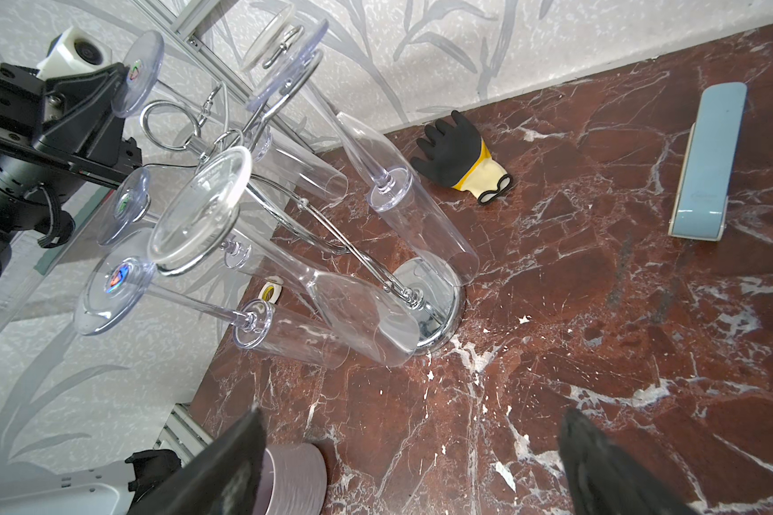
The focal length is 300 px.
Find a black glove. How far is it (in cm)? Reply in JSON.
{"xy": [459, 165], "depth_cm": 52.3}
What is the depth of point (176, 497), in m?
0.06
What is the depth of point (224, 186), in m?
0.15
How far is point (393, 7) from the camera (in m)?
0.54
